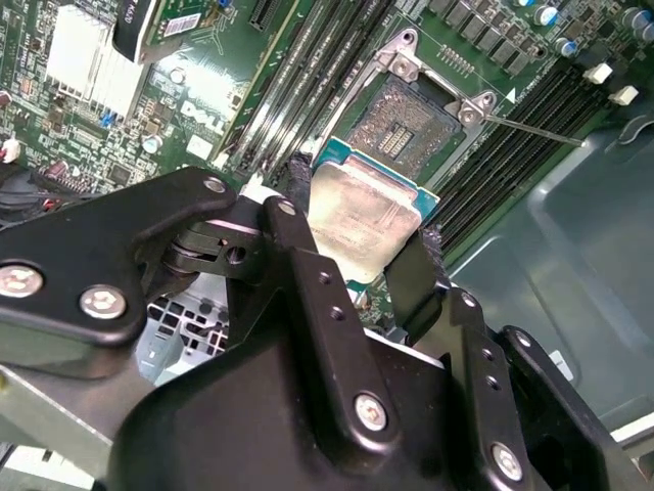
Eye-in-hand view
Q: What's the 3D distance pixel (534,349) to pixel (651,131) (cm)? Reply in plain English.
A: I get 16.5 centimeters.
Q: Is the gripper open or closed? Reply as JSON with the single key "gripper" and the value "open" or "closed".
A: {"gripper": "open"}
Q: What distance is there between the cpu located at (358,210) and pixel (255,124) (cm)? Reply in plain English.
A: It's about 11.5 centimeters.
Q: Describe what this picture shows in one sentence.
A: A black robotic gripper has its two fingers on either side of a metal-topped computer chip, near an uncovered processor socket on a circuit board with memory slots.
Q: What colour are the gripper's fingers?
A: The gripper's fingers are black.
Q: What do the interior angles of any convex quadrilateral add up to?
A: They add up to 360 degrees.
